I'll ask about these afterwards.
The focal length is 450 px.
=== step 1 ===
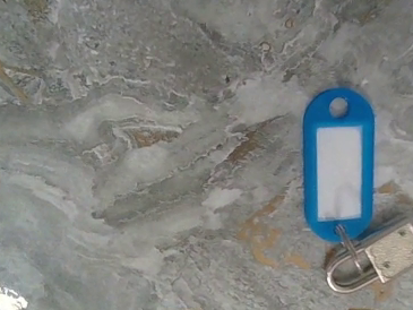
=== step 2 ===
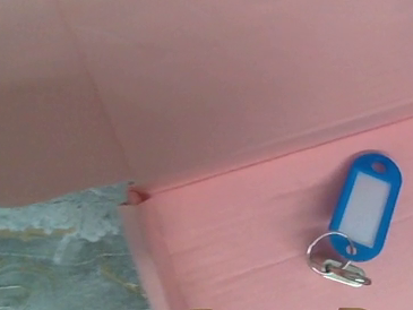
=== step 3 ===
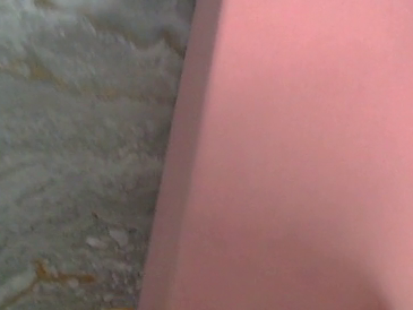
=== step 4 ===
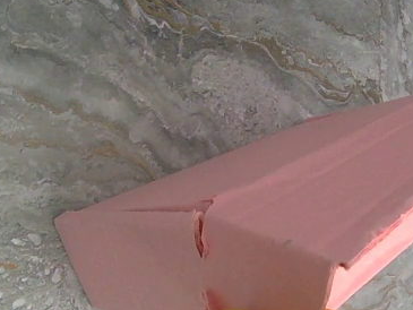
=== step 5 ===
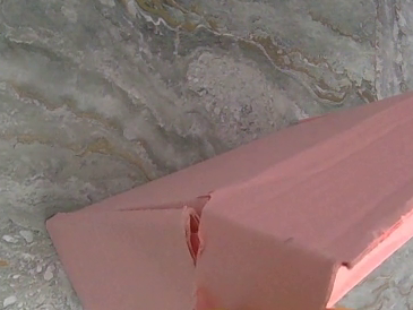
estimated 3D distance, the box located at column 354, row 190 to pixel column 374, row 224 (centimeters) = 1.7
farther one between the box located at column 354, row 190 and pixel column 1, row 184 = pixel column 1, row 184
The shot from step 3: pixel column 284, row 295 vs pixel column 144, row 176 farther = pixel column 144, row 176
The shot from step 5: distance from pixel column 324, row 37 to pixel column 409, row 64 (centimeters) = 10.8
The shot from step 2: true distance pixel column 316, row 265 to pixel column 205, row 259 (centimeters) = 4.7
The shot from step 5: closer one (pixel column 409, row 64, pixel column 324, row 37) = pixel column 324, row 37
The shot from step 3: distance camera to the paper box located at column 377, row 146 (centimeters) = 9.5
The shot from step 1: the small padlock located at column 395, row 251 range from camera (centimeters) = 13.5
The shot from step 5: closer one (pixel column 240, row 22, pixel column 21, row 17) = pixel column 21, row 17
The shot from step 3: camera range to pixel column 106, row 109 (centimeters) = 12.0
